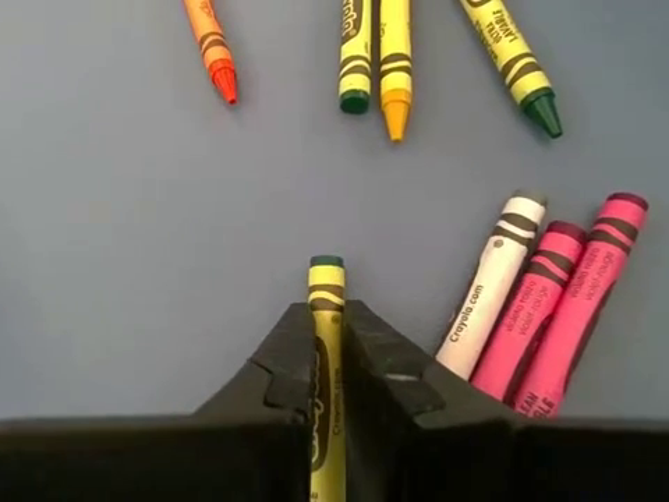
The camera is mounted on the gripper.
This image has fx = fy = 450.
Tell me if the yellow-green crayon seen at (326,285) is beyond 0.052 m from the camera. Yes
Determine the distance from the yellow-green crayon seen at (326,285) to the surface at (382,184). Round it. Approximately 0.03 m.
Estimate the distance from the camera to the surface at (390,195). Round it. 0.12 m or so.
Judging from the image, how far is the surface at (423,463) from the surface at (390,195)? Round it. Around 0.07 m, point to point.
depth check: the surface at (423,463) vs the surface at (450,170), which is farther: I'd go with the surface at (450,170).
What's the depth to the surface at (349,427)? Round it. It's roughly 0.10 m from the lens.
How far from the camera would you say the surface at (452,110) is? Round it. 0.13 m or so.
